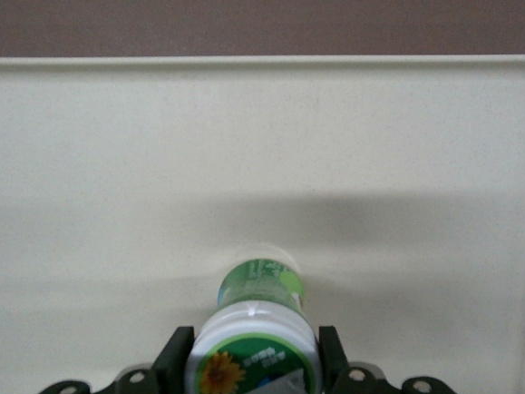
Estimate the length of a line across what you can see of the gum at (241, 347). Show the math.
Real size: about 4.7 cm
Edges: (193, 347), (317, 347)
Size in pixels = 317 - 193 = 124 px
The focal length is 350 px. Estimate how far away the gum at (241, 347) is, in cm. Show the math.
Depth = focal length * real size / size in pixels = 350 * 4.7 / 124 = 13.3 cm
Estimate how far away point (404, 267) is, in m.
0.213
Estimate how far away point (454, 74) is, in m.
0.192
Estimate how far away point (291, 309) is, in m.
0.144
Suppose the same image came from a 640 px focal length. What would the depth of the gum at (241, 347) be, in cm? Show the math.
Depth = focal length * real size / size in pixels = 640 * 4.7 / 124 = 24.3 cm
